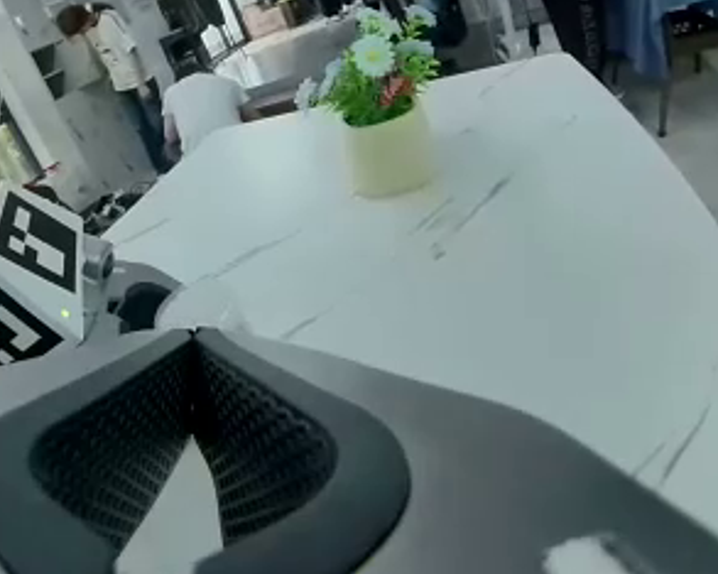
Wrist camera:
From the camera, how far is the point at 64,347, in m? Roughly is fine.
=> 0.14
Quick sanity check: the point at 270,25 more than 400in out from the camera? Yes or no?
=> no
